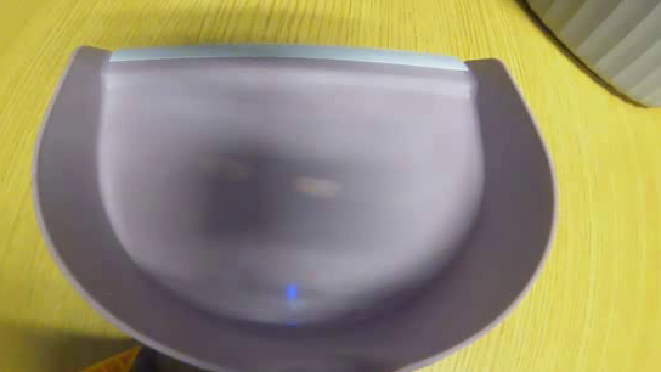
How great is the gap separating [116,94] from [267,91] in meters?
0.068

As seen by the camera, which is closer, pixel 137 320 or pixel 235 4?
pixel 137 320

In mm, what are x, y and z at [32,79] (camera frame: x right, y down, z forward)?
(-158, -69, 159)

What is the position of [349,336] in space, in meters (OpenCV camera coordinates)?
(0.009, 0.059, 0.129)

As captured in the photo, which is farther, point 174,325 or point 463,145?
point 463,145

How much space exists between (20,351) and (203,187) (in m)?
0.117

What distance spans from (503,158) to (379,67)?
72 millimetres

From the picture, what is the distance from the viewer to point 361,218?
15.2 centimetres

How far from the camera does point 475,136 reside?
0.564ft

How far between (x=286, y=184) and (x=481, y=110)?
10.2cm

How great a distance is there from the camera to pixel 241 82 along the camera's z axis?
0.162m

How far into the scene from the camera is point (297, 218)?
0.486ft

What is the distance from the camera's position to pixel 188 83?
157mm

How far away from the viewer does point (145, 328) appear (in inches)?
3.80

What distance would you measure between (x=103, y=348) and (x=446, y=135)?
0.177m

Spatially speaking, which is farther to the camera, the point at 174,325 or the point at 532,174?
the point at 532,174

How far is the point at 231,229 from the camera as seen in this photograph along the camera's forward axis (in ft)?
0.467

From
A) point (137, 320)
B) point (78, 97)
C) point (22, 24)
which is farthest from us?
point (22, 24)

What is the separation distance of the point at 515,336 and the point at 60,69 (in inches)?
10.70

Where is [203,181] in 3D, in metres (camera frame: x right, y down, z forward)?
(-0.049, -0.002, 0.147)

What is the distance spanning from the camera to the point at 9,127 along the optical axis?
0.482 ft

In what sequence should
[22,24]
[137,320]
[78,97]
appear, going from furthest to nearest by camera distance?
[22,24]
[78,97]
[137,320]

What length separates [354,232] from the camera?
149 millimetres
